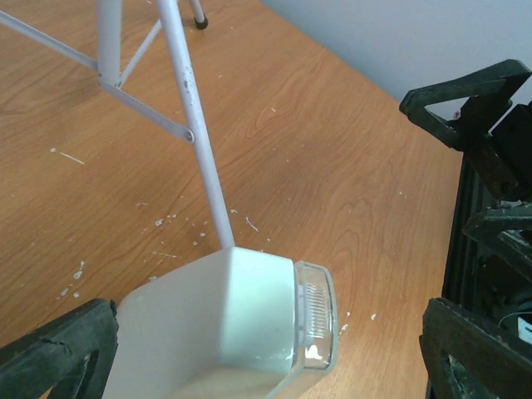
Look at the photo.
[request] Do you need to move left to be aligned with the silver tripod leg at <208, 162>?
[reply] yes
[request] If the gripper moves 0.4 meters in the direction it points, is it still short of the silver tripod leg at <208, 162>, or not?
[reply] no
